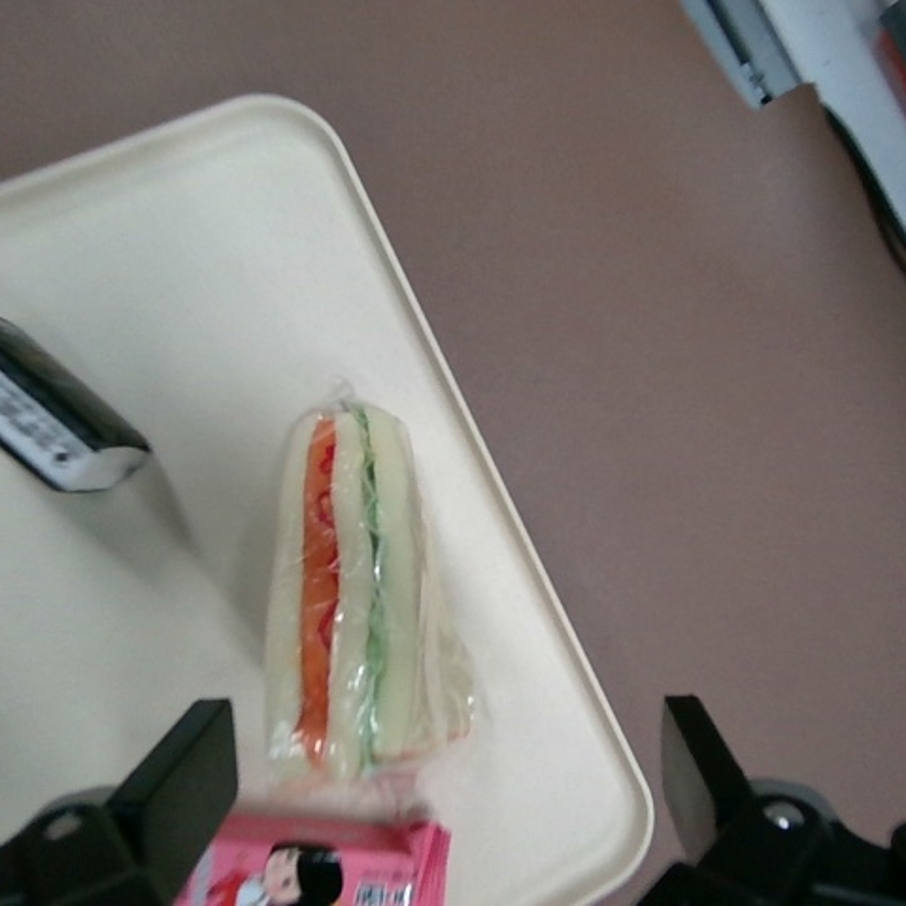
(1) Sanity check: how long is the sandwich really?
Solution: At its longest, the sandwich measures roughly 14.4 cm.
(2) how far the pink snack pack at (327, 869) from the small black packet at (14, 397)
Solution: The Euclidean distance from the pink snack pack to the small black packet measures 20.6 cm.
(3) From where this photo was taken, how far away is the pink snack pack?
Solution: The pink snack pack is at a depth of 27.7 cm.
